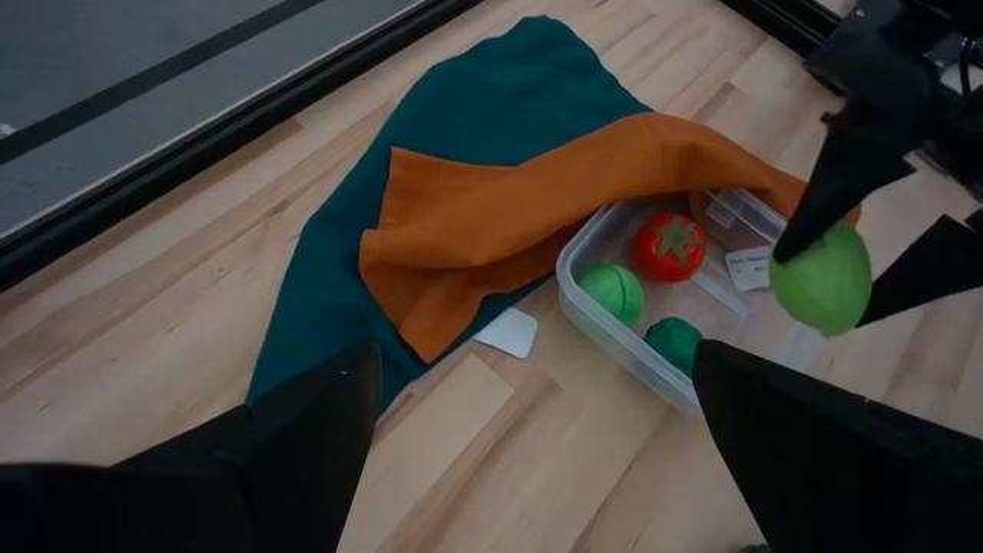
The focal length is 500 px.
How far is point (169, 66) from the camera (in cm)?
145.5
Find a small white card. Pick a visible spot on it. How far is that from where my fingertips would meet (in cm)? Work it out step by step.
Where the fingertips would meet: pixel (540, 368), depth ≈ 11.0 cm
Small white card: pixel (507, 332), depth ≈ 37.4 cm
Ahead = object depth - fingertip depth = 37.4 - 11.0 = 26.4 cm
Right of the fingertips ≈ 0.0 cm
Down from the fingertips ≈ 1.9 cm
Total distance = √(ahead² + right² + down²) = √(26.4² + 0.0² + 1.9²) = 26.5 cm
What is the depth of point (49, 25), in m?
1.445
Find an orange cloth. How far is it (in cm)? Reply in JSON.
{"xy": [507, 215], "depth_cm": 36.6}
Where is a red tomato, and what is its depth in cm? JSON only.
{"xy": [671, 245], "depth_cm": 37.5}
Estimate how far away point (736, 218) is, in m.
0.406
